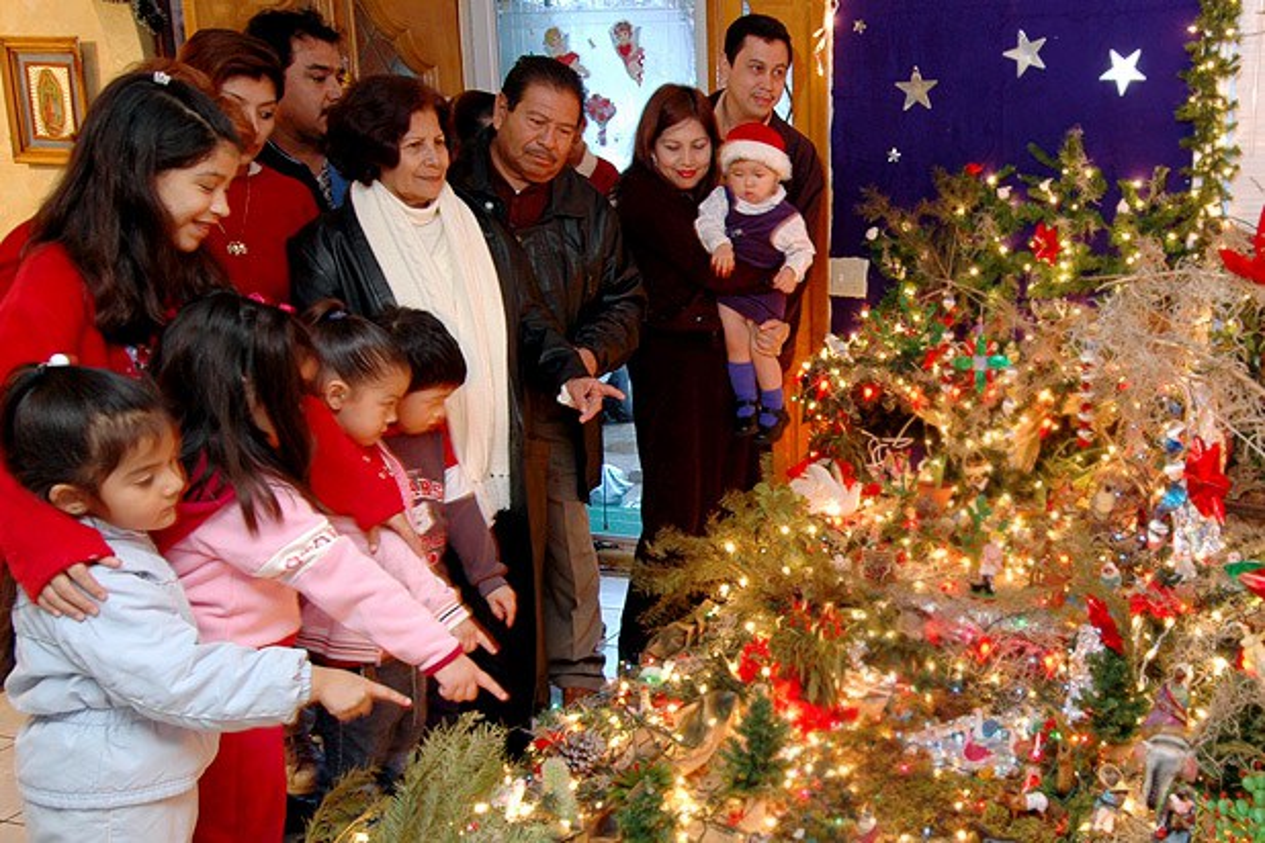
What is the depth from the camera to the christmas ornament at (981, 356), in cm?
315.4
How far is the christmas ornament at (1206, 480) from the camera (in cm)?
221.9
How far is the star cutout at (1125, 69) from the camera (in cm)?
396.3
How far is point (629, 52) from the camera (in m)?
4.750
